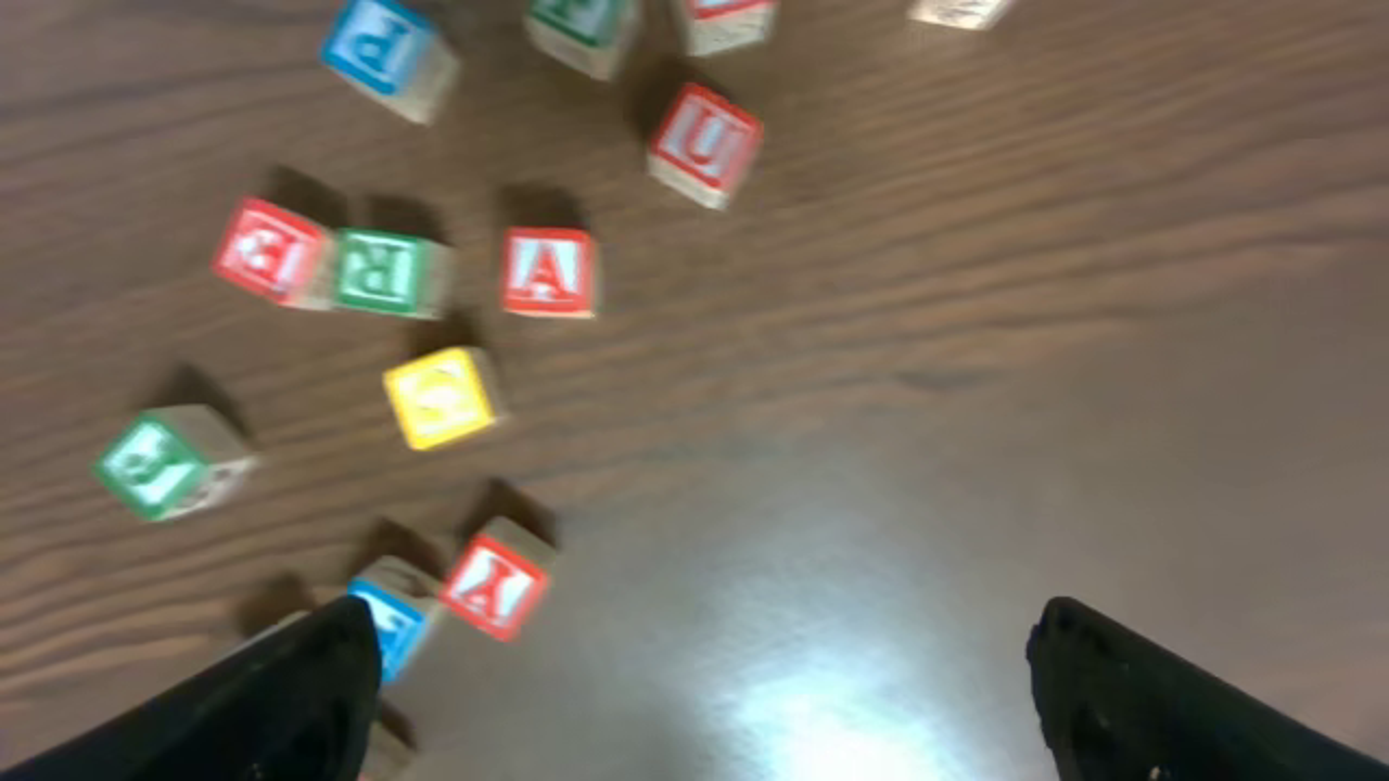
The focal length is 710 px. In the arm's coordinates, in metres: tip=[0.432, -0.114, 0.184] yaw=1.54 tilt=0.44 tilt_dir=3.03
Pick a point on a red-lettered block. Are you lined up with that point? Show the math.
Red-lettered block: pixel (276, 246)
Going straight down, the gripper lands at: (678, 465)
Gap right in the picture ≈ -0.143 m
Gap up in the picture ≈ 0.080 m
Picture right, in the arm's axes = (cos(yaw), sin(yaw)) = (cos(1.54), sin(1.54)) = (0.031, 1.000)
Picture up, in the arm's axes = (-sin(yaw), cos(yaw)) = (-1.000, 0.031)
Move = gap right × picture right + gap up × picture up = -0.143 × (0.031, 1.000) + 0.080 × (-1.000, 0.031) = (-0.084, -0.141) m
Target = tip + move = (0.432, -0.114) + (-0.084, -0.141) = (0.348, -0.255) m
Length of the move = √((-0.084)² + (-0.141)²) = 0.164 m
Lined up (within 0.02 m)? 0.164 ≥ 0.02, so no
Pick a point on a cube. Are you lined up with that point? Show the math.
Cube: pixel (176, 465)
Going straight down, the gripper lands at: (678, 465)
Gap right in the picture ≈ -0.179 m
Gap up in the picture ≈ 0.001 m
Picture right, in the arm's axes = (cos(yaw), sin(yaw)) = (cos(1.54), sin(1.54)) = (0.031, 1.000)
Picture up, in the arm's axes = (-sin(yaw), cos(yaw)) = (-1.000, 0.031)
Move = gap right × picture right + gap up × picture up = -0.179 × (0.031, 1.000) + 0.001 × (-1.000, 0.031) = (-0.007, -0.179) m
Target = tip + move = (0.432, -0.114) + (-0.007, -0.179) = (0.425, -0.293) m
Length of the move = √((-0.007)² + (-0.179)²) = 0.179 m
Lined up (within 0.02 m)? 0.179 ≥ 0.02, so no
